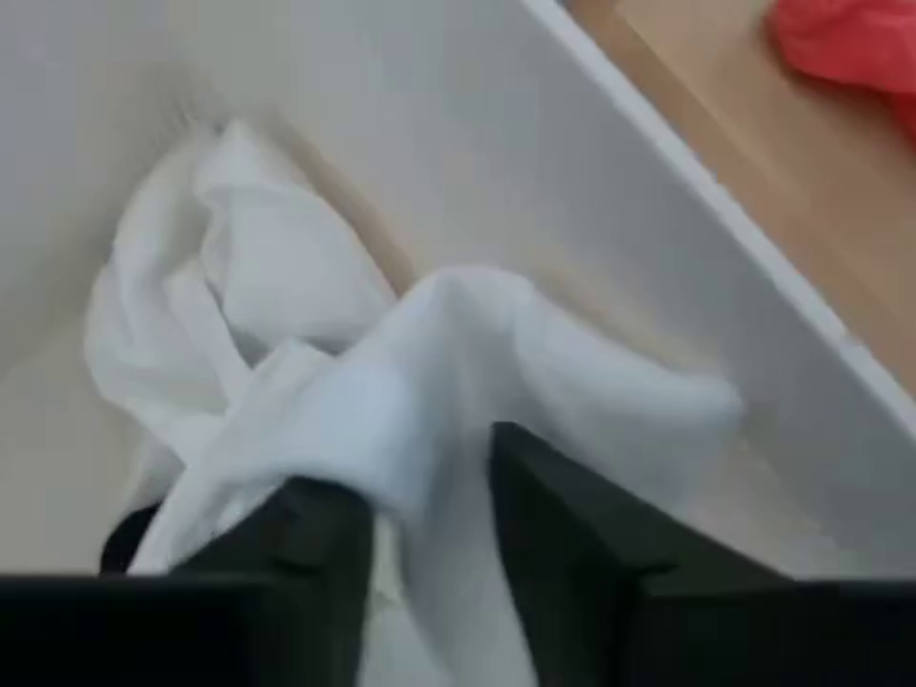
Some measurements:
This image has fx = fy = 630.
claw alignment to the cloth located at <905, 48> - 23.2cm right and 8.4cm up
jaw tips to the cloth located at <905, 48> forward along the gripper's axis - 22.0cm
